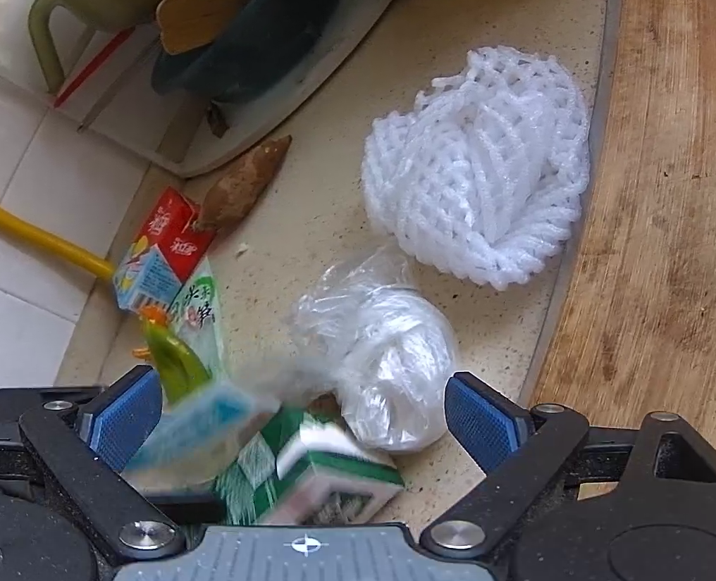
What is the depth value of the spot at (644,105)?
=> about 177 millimeters
Please report the distance between the lens and the spot at (337,27).
=> about 404 millimeters
What distance is the spot at (123,132) from the camera at?
=> about 475 millimeters
Give me the depth of the spot at (118,122).
=> about 469 millimeters
How far does the spot at (476,134) lie from the point of view of this shot?
=> about 197 millimeters
